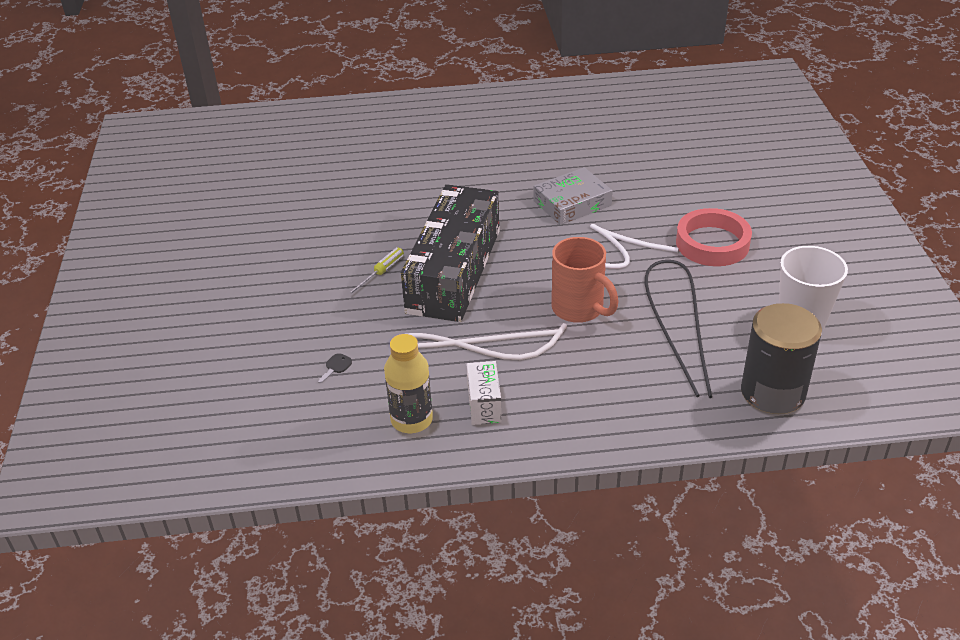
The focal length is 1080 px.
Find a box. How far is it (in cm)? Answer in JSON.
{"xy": [572, 195], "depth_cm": 151.7}
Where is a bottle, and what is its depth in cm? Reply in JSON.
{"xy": [408, 386], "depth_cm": 117.6}
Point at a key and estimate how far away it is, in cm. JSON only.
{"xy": [336, 365], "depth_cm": 130.9}
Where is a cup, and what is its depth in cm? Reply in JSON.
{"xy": [815, 272], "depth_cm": 131.4}
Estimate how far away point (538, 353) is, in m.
1.31
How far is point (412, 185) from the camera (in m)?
1.60
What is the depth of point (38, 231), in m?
2.96
